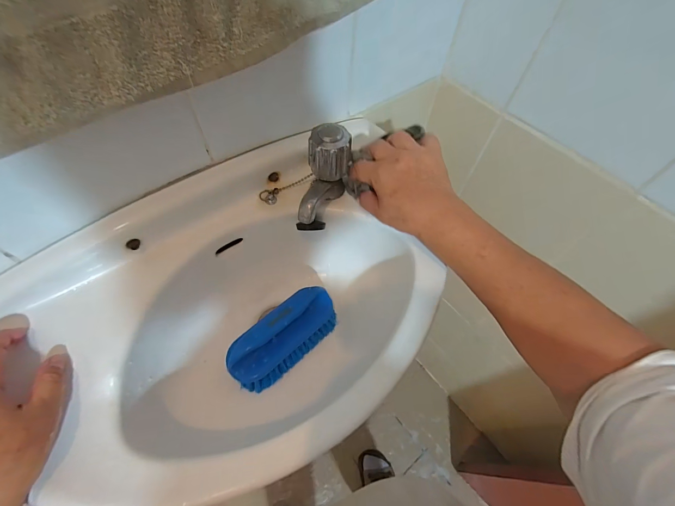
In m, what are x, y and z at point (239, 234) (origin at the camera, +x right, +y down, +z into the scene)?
(-0.122, -0.023, 0.393)

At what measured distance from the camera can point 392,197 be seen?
333mm

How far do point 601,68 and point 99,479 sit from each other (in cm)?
62.6

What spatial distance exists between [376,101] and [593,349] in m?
0.391

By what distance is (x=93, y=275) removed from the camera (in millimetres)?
321

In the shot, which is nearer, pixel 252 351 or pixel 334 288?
pixel 252 351

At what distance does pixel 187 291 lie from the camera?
36.3 cm

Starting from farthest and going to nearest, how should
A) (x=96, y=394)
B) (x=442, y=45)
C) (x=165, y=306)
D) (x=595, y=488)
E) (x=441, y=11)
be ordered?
1. (x=442, y=45)
2. (x=441, y=11)
3. (x=165, y=306)
4. (x=96, y=394)
5. (x=595, y=488)

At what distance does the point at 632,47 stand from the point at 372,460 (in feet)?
3.958

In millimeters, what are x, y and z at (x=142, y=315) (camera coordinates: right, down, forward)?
(-196, 63, 320)

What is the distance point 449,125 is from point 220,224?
0.426 m

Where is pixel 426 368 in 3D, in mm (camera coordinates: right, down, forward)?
(352, 455, 1257)

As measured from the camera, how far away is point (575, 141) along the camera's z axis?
0.425 m

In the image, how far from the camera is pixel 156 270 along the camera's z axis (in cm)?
33.5

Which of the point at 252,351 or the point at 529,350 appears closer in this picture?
the point at 529,350

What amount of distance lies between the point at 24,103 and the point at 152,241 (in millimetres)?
168

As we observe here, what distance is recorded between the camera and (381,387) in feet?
0.964

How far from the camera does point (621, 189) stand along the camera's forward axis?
1.315ft

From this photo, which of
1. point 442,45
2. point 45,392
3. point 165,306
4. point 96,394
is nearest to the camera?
point 45,392

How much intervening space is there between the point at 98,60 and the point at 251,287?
0.938 feet

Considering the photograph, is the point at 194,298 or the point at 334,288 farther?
the point at 334,288

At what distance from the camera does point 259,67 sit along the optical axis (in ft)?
1.078

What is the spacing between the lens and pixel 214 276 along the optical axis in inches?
15.30
